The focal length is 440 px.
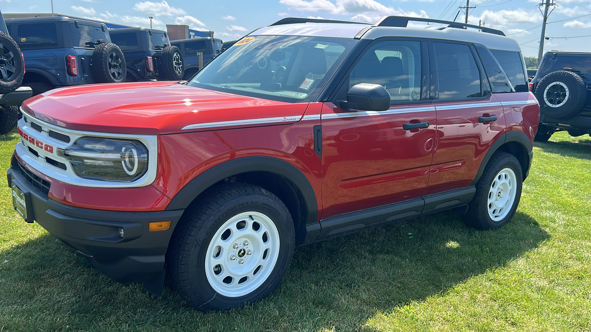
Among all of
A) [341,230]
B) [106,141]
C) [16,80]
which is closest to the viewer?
[106,141]

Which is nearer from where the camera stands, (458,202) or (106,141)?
(106,141)

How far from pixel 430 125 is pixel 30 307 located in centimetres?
305

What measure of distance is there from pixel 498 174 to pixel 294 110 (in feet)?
8.72

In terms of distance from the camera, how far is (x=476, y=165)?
405cm

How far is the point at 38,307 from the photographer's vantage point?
263cm

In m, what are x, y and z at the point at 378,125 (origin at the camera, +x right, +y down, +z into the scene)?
(0.60, -0.29, 3.16)

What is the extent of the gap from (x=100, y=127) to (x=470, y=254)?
10.5ft

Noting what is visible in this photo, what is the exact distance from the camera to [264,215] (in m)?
2.74

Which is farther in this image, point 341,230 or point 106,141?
point 341,230

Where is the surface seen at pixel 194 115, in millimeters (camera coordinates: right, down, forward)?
(-556, -276, 2400)

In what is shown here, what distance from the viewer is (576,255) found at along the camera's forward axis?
158 inches

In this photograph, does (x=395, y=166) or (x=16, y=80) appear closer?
(x=395, y=166)

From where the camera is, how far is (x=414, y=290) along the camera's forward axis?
3.21m

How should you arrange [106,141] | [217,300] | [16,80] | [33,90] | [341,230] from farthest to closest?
[33,90]
[16,80]
[341,230]
[217,300]
[106,141]

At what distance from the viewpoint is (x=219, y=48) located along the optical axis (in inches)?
678

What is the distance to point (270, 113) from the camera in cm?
268

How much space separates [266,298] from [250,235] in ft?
1.63

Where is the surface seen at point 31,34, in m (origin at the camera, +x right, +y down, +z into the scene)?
(-4.99, -2.49, 8.30)

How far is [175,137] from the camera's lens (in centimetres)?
230

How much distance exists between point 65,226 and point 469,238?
11.6 ft

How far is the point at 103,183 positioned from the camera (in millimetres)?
2256

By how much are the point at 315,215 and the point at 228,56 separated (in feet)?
5.63
